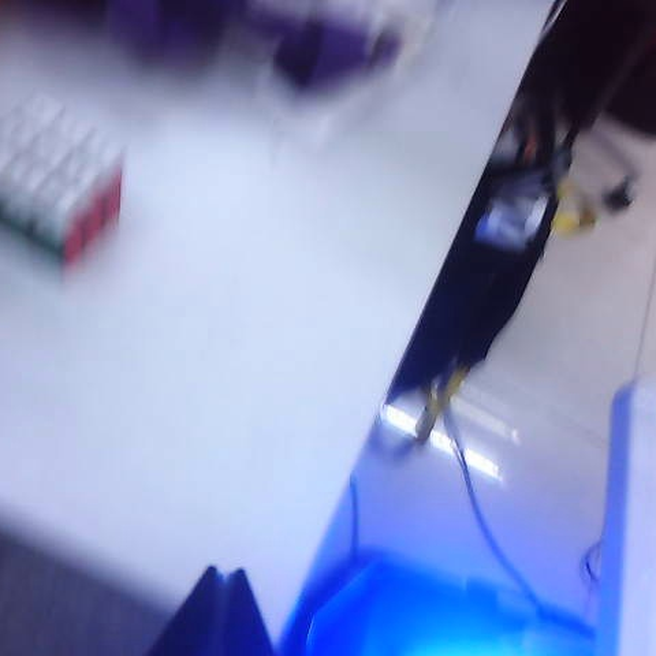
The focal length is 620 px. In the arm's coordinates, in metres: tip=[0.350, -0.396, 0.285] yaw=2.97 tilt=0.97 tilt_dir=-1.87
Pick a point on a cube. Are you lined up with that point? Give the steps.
Cube: at (44, 174)
Spot straight below the gripper: (167, 615)
Error right in the image ≈ -0.088 m
Error up in the image ≈ 0.207 m
Image right, in the arm's axes = (cos(yaw), sin(yaw)) = (cos(2.97), sin(2.97)) = (-0.985, 0.171)
Image up, in the arm's axes = (-sin(yaw), cos(yaw)) = (-0.171, -0.985)
Move = error right × image right + error up × image up = -0.088 × (-0.985, 0.171) + 0.207 × (-0.171, -0.985) = (0.051, -0.219) m
Target = tip + move = (0.350, -0.396) + (0.051, -0.219) = (0.401, -0.615) m
Length of the move = √(0.051² + (-0.219)²) = 0.225 m
Lined up (within 0.02 m)? 0.225 ≥ 0.02, so no
